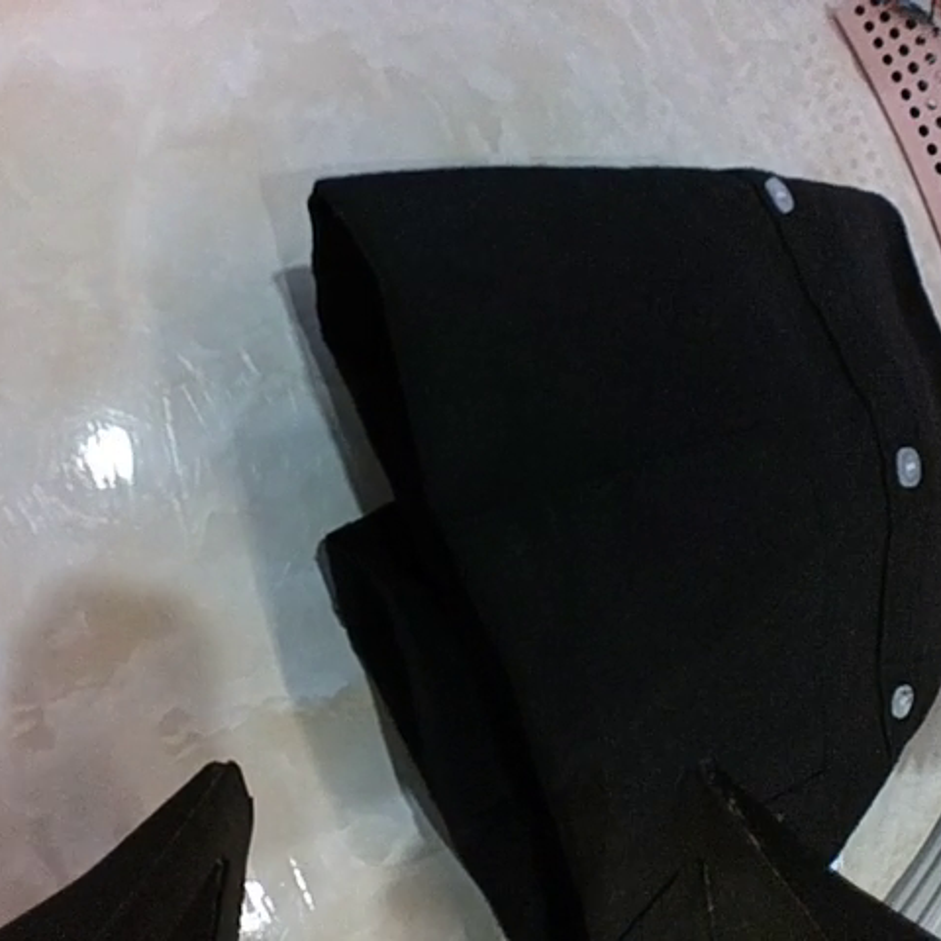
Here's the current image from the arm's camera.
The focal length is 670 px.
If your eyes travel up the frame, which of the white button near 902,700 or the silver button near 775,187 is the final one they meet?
the silver button

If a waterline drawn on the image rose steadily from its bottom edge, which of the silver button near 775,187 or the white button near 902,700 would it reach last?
the silver button

